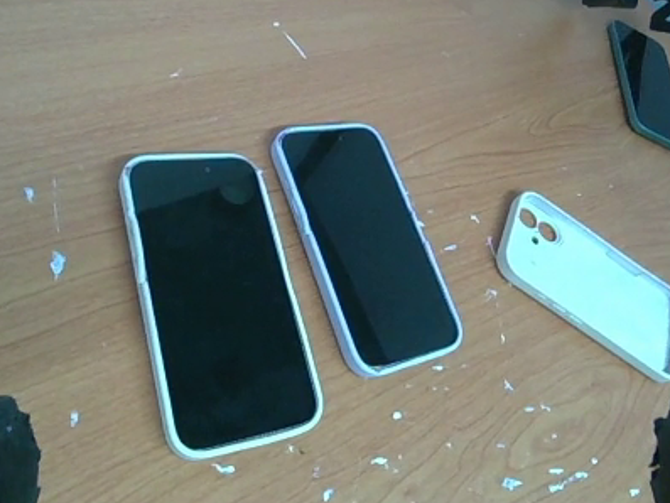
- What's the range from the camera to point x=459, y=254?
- 42.2 centimetres
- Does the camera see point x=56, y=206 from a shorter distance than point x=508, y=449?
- Yes
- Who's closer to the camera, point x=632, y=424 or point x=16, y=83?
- Point x=16, y=83
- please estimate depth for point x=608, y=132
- 55.8 centimetres
